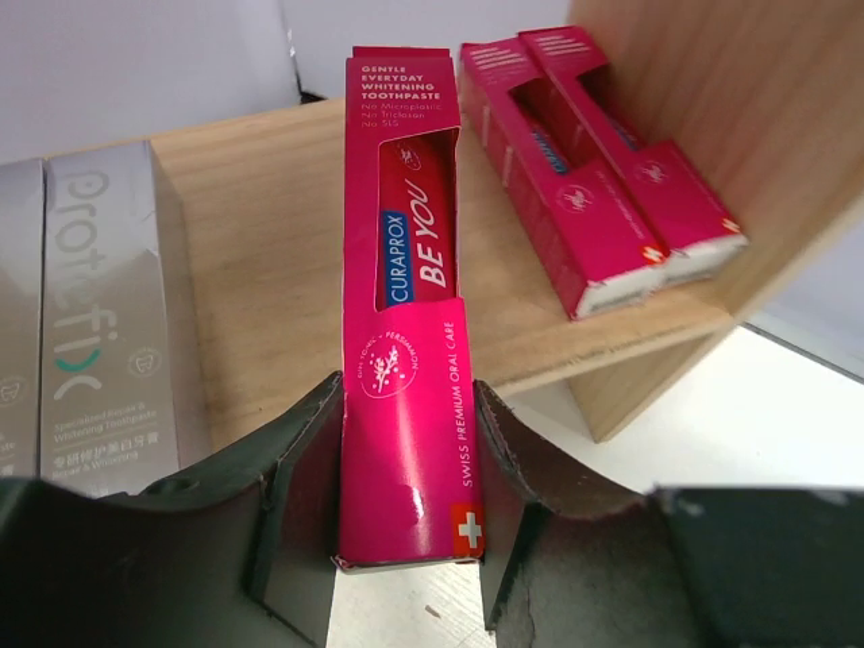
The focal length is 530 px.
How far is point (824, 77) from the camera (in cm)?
17.7
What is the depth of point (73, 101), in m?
0.504
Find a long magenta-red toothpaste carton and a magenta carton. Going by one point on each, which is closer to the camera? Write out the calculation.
Long magenta-red toothpaste carton: pixel (409, 506), depth ~ 11.2 cm
Magenta carton: pixel (699, 235), depth ~ 22.3 cm
Depths: 11.2 < 22.3
Answer: long magenta-red toothpaste carton
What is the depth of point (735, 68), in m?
0.209
